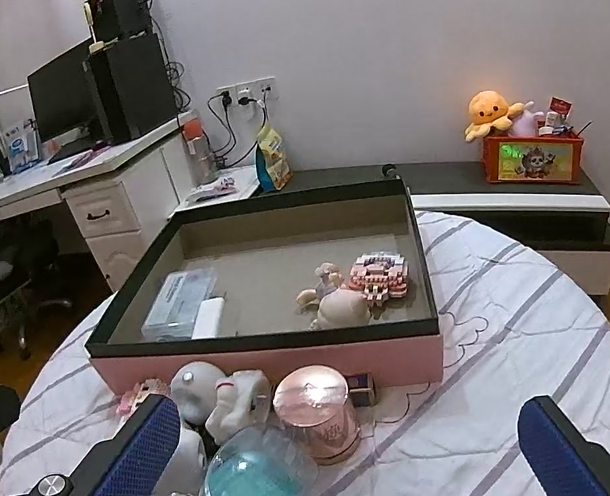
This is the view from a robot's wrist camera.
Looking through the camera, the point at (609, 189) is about 48.6 inches away.
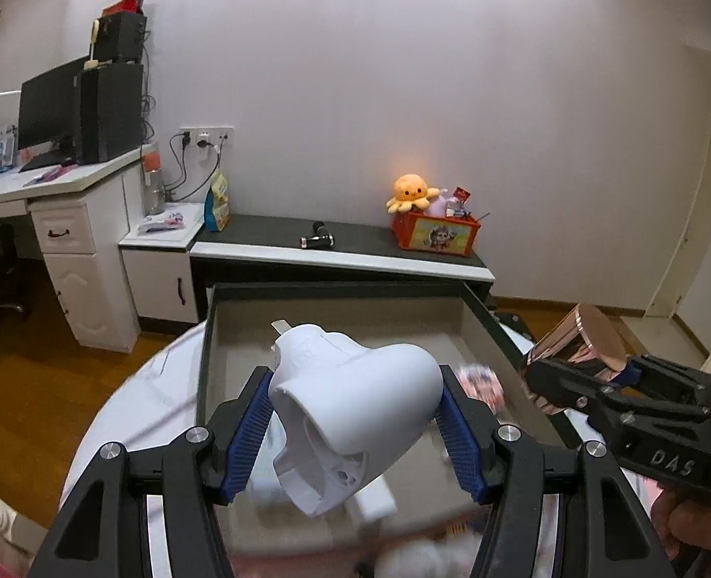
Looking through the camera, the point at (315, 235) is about 45.7 inches away.
